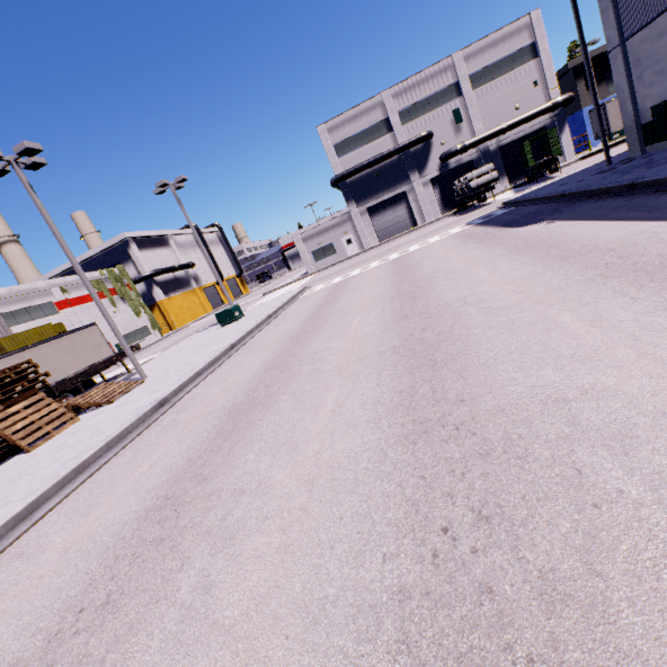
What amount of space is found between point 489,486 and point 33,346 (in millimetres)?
25611

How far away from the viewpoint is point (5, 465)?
436 inches

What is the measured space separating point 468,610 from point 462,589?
0.13 metres

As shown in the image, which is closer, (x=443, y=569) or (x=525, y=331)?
(x=443, y=569)

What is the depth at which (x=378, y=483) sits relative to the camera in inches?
139

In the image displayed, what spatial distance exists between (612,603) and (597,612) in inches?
3.7

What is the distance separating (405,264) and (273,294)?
25.0 metres

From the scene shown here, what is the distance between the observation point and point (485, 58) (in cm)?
3799

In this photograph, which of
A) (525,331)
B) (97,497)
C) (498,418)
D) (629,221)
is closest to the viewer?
(498,418)

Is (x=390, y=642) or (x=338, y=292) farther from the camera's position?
(x=338, y=292)

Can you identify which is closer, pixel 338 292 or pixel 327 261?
pixel 338 292

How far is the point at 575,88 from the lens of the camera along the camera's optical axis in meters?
45.8

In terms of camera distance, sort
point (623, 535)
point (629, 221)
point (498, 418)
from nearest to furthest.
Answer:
1. point (623, 535)
2. point (498, 418)
3. point (629, 221)

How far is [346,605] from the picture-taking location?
249 cm

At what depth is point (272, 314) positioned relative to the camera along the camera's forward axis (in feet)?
66.7

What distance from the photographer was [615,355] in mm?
3843

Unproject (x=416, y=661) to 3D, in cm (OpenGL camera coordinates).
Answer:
(47, -185, -200)

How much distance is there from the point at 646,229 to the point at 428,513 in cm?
810

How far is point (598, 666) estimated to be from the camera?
1.66 metres

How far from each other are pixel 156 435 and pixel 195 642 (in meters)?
6.37

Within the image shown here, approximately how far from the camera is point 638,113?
16.5 metres

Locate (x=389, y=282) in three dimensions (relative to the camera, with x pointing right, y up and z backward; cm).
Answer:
(232, 211, -1487)

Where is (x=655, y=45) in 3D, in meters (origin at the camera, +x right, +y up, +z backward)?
(13.04, 11.66, -14.47)
